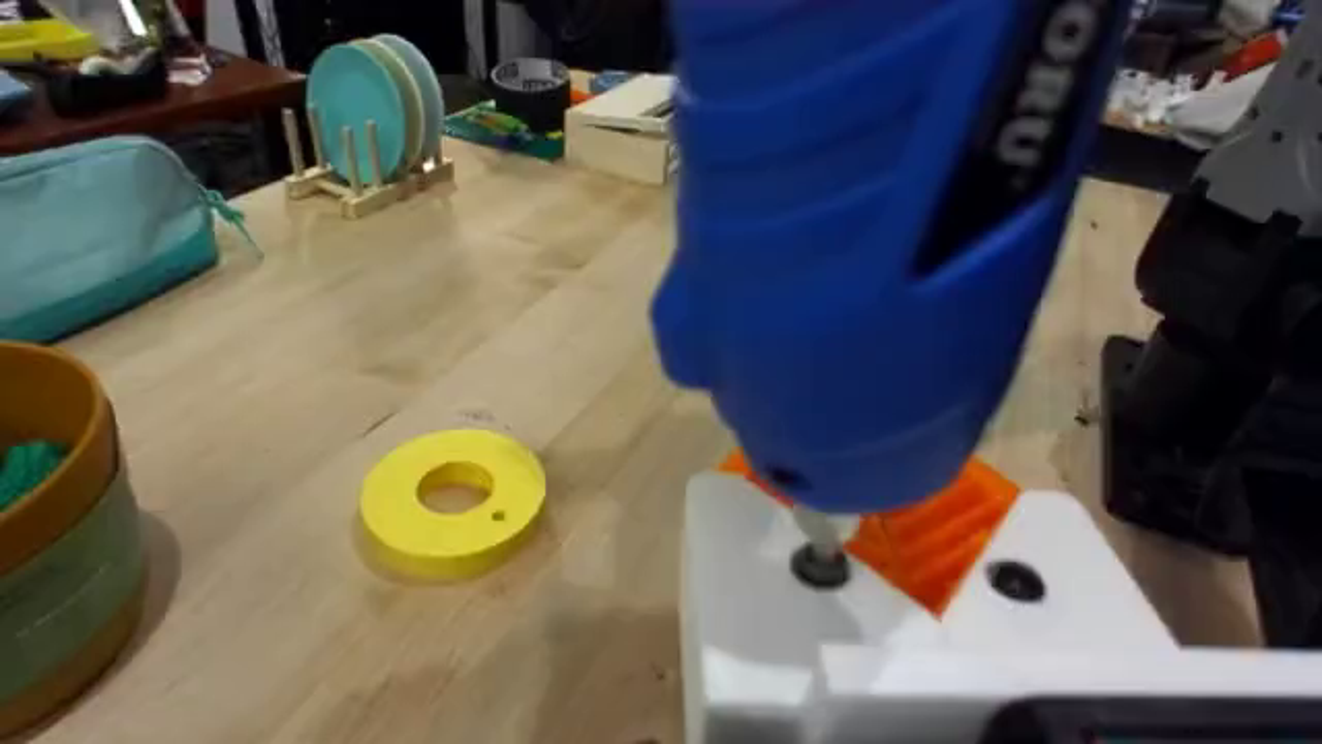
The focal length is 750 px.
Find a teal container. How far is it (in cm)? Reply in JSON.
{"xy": [93, 230], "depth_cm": 48.9}
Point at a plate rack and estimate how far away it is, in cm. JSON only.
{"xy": [364, 201], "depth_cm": 65.1}
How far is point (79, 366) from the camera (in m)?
0.298
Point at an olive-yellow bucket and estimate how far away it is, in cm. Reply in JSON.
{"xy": [52, 559], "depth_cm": 25.1}
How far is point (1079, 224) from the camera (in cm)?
72.1
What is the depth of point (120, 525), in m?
0.284
